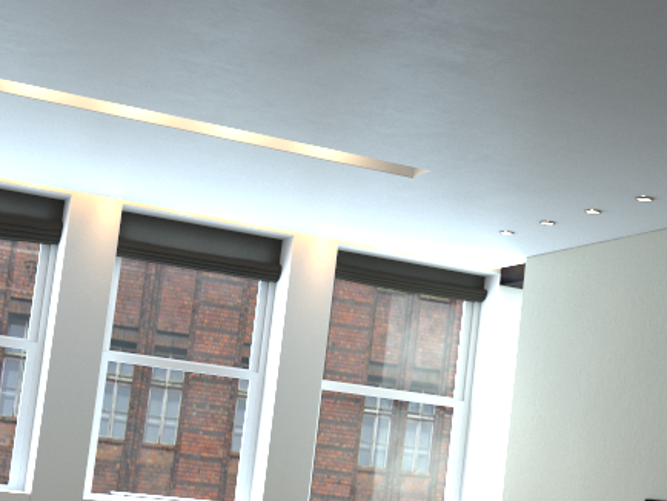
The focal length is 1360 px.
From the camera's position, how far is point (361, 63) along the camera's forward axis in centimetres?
646

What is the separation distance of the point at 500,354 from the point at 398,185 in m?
3.49

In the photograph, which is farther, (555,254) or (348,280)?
(348,280)

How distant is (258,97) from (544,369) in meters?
4.19

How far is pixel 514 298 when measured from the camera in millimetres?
12135

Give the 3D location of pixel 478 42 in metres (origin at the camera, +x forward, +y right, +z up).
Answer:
(5.93, 0.63, 0.90)

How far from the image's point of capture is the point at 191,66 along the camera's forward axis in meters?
6.87

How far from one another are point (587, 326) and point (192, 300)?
11.1 ft

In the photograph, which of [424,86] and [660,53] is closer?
[660,53]

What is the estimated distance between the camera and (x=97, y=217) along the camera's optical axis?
35.6 feet

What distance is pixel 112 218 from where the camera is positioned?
10892 millimetres

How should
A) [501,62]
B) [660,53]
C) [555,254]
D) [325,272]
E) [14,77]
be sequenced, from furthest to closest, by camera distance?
[325,272] > [555,254] > [14,77] > [501,62] > [660,53]

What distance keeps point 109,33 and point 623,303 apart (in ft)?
15.2

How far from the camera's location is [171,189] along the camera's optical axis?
33.1ft

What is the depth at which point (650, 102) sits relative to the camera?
6472 millimetres

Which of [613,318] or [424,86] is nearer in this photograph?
[424,86]

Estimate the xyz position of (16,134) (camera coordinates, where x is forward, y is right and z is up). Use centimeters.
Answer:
(889, -201, 73)

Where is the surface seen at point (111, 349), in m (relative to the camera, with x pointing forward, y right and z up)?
(11.15, -1.79, -0.81)

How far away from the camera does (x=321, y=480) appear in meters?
11.6

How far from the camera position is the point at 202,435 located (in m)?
11.3

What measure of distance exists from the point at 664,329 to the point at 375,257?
3.47 metres

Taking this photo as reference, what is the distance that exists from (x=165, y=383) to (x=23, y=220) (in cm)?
172

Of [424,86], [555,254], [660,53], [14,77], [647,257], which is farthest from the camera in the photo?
[555,254]
